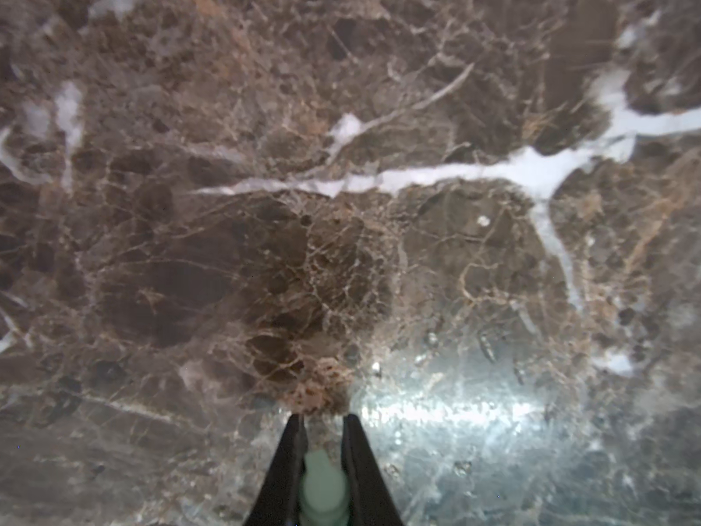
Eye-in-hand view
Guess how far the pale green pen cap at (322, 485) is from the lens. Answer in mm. That's 78 millimetres.
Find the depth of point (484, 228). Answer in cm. Estimated at 9.4 centimetres.
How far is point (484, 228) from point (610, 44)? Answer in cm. approx 5.5 centimetres
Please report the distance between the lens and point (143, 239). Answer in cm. Estimated at 8.4 centimetres.
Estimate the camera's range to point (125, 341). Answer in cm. Estimated at 8.9 centimetres.
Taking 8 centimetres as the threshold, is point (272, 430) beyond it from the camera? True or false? true
